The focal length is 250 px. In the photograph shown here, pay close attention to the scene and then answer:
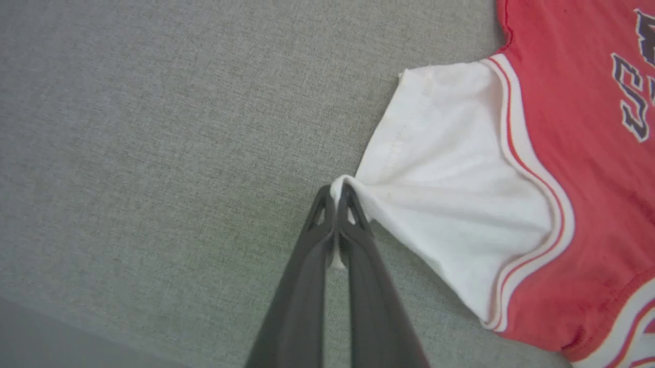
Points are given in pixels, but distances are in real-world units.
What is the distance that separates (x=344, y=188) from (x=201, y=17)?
136 millimetres

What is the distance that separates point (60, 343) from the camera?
0.11 metres

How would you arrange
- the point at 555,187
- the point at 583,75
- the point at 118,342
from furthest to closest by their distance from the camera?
the point at 583,75, the point at 555,187, the point at 118,342

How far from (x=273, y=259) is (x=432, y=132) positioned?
0.11m

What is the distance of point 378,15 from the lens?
0.510 feet

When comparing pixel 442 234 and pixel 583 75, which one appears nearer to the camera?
pixel 442 234

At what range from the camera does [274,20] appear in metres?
0.15

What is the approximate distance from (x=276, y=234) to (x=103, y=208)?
0.09 metres

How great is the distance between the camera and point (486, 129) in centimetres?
14.1

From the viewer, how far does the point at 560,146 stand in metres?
0.14

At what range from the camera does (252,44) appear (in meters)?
0.14

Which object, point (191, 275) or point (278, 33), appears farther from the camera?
point (278, 33)

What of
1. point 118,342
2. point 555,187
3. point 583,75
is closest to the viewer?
point 118,342

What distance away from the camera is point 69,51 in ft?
0.45

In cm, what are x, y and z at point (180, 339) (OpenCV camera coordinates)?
(-6.9, 7.8, 11.4)

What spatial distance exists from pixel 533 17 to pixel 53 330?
0.33 m

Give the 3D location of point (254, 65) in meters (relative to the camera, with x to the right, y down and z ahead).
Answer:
(-0.040, -0.062, 0.139)

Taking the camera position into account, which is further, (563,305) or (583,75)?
(583,75)

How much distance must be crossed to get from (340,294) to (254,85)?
11.9cm

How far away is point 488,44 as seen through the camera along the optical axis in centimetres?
15.9

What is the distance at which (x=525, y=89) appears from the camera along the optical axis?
0.487 ft

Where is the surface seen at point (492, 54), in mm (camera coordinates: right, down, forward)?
(106, -77, 157)

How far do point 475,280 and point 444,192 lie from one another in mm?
49
